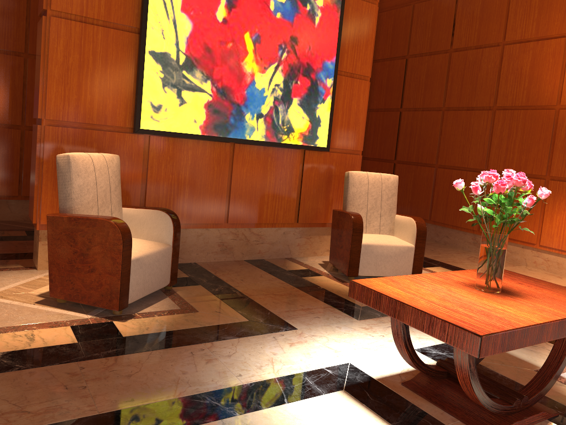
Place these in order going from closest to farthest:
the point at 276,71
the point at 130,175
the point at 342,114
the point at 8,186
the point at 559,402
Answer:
the point at 559,402 < the point at 130,175 < the point at 276,71 < the point at 342,114 < the point at 8,186

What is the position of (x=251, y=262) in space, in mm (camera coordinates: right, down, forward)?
(-308, 669, 4744)

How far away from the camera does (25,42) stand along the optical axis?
5448mm

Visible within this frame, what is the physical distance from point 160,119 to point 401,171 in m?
4.46

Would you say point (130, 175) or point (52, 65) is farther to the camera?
point (130, 175)

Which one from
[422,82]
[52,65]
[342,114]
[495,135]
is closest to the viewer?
[52,65]

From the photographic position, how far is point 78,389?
7.02 ft

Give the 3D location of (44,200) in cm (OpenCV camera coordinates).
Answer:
(-182, 6, 374)

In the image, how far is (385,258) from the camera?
4409 millimetres

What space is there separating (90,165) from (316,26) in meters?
2.63

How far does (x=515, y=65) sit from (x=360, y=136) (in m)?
2.30

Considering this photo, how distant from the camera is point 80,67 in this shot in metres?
3.75

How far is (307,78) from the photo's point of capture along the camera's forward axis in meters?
4.79

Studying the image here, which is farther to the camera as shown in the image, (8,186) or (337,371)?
(8,186)

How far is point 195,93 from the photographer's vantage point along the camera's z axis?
4.20 meters

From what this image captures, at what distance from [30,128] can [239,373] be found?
14.6 feet

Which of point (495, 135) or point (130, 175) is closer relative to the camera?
point (130, 175)

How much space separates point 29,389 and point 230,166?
2.75 metres

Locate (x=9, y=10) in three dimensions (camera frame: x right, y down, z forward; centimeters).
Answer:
(-296, -197, 531)

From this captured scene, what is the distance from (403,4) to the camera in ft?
24.9

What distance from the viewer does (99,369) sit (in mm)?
2331

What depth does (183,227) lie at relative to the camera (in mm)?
4392

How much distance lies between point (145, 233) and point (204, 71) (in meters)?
1.52
